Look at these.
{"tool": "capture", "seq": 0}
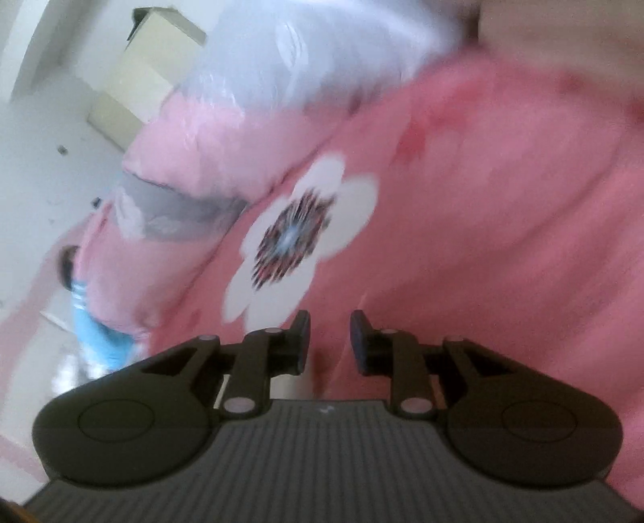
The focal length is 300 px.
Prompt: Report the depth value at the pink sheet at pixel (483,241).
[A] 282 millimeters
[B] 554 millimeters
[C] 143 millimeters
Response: C

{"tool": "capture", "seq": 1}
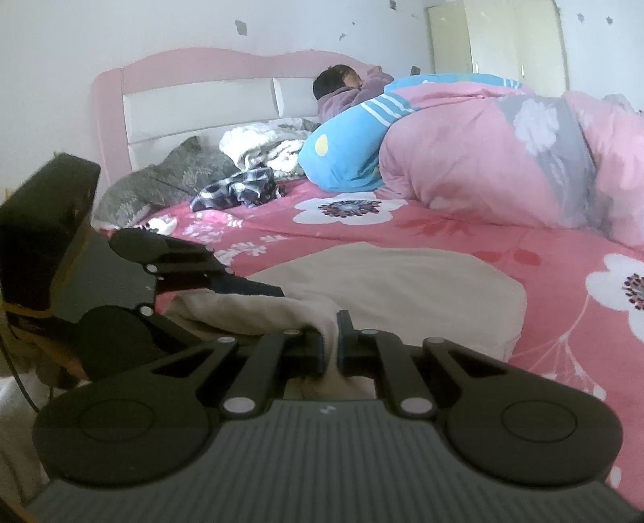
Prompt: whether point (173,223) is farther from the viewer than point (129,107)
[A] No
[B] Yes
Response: A

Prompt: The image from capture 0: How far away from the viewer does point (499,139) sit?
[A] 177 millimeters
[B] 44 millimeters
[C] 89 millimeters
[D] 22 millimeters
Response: A

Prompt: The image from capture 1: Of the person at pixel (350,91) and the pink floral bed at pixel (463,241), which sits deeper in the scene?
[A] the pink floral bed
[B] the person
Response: B

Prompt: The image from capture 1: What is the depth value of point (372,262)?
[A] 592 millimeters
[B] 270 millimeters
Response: B

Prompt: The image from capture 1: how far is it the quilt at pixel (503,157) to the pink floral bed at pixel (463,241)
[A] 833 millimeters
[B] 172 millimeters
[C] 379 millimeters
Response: B

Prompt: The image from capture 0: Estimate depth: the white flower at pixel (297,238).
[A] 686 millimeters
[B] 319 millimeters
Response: B

